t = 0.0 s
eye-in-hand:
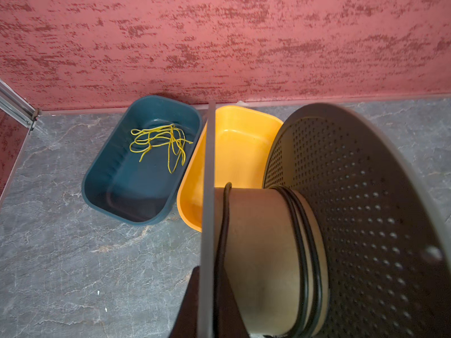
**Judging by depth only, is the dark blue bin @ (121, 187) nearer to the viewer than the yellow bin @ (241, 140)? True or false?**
true

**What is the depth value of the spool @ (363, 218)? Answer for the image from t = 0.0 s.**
0.09 m

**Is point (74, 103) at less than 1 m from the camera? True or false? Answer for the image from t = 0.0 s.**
true

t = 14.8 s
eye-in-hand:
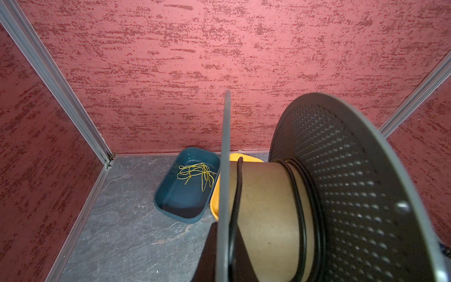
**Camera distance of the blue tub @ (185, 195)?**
0.55 m

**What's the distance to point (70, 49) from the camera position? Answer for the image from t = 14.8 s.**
0.41 m

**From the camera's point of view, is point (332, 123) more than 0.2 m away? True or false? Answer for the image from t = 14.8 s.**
false

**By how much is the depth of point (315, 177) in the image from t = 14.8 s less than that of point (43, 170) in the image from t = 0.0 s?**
0.27 m

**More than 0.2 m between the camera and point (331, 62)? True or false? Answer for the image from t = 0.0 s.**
true

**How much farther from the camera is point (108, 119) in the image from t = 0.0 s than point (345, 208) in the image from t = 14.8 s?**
0.36 m

